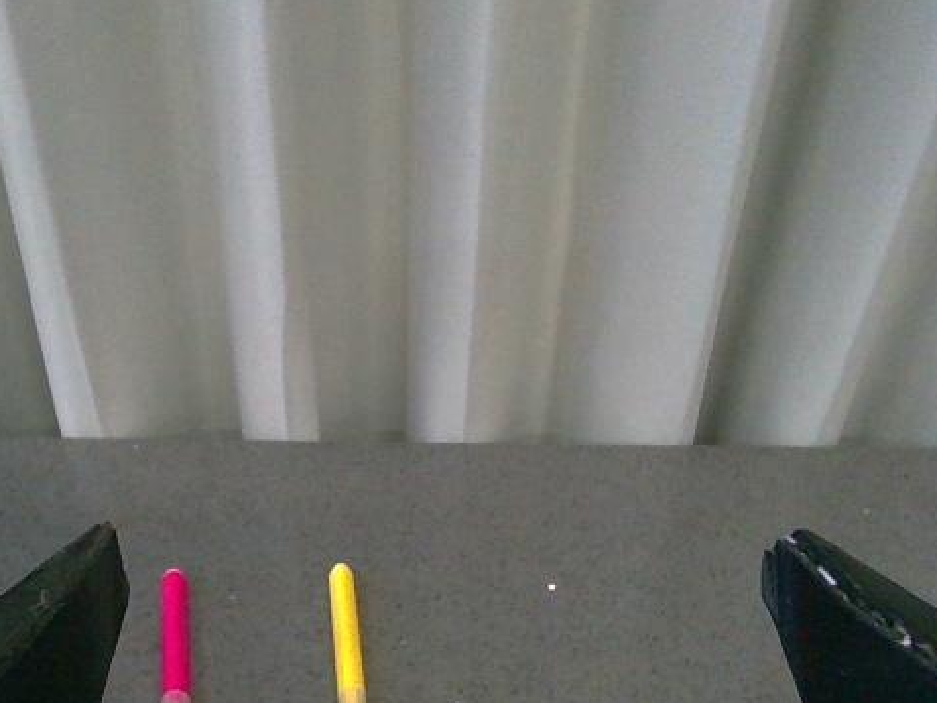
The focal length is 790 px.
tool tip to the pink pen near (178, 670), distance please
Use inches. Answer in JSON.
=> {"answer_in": 15.0}
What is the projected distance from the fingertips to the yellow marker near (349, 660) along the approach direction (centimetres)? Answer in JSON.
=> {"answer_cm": 22.5}
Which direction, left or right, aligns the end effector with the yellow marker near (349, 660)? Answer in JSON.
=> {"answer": "left"}
